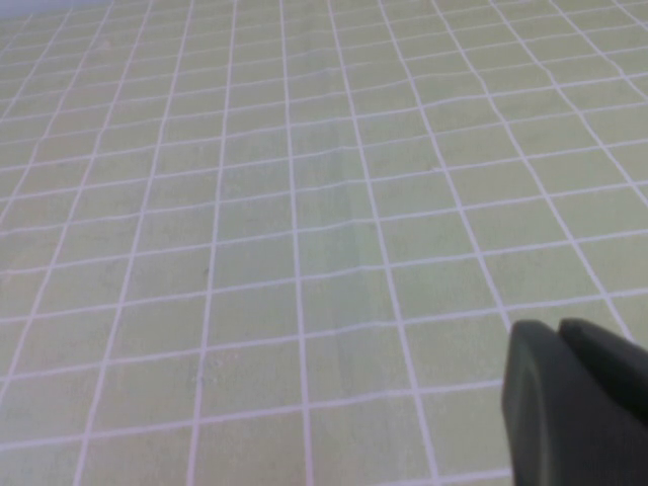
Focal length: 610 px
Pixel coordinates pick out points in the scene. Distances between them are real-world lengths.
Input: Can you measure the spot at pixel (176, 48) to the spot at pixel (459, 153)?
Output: 34.1 cm
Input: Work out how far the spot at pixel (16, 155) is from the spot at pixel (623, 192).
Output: 43.7 cm
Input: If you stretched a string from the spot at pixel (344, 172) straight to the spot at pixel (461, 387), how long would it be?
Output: 18.3 cm
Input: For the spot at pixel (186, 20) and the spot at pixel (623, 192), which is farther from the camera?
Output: The spot at pixel (186, 20)
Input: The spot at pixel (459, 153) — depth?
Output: 40.8 cm
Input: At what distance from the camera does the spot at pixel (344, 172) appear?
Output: 40.9 cm
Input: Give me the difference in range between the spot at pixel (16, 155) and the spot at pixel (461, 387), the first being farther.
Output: 21.5 cm
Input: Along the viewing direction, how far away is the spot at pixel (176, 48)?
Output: 61.3 cm
